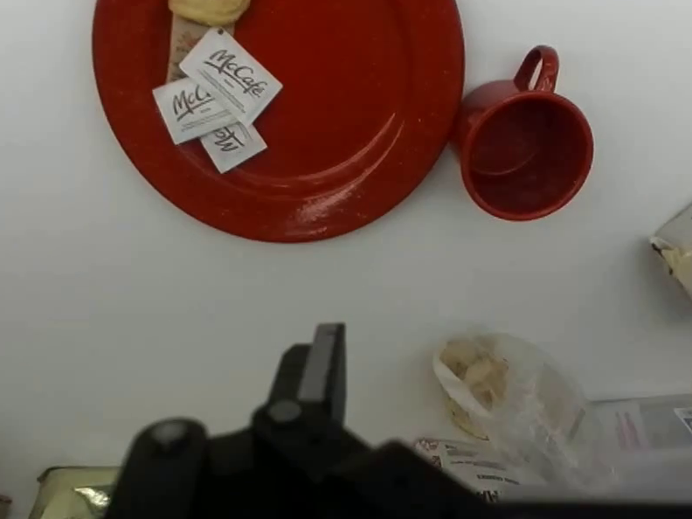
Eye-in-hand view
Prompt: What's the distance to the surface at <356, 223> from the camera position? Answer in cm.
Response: 52.1 cm.

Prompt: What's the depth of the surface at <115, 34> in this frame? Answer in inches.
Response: 18.1 in.

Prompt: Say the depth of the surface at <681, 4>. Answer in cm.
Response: 47.4 cm.

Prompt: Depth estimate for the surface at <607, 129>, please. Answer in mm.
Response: 513 mm.

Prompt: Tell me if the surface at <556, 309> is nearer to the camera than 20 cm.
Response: No.

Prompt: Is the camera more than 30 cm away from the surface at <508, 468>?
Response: Yes.

